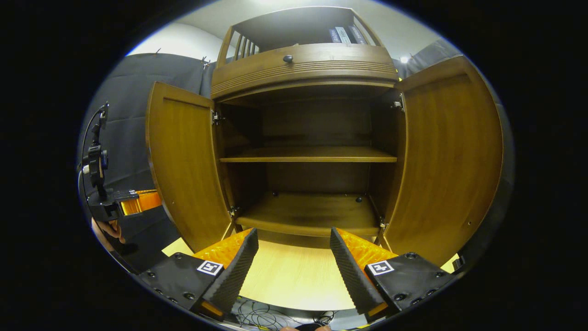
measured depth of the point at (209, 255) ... 83 millimetres
